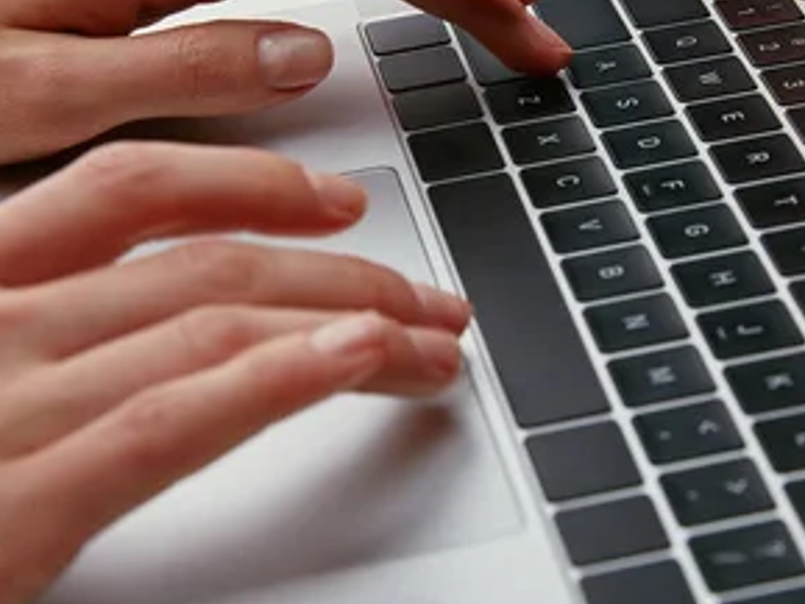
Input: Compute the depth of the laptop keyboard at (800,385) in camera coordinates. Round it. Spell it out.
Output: fifty-four centimetres
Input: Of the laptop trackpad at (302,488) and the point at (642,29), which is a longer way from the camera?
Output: the point at (642,29)
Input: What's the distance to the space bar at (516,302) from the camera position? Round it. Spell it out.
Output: fifty-seven centimetres
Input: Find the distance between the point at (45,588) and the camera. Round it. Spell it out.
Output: fifty centimetres
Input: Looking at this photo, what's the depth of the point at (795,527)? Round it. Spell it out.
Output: fifty-one centimetres
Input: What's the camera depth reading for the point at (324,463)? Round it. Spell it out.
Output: fifty-three centimetres
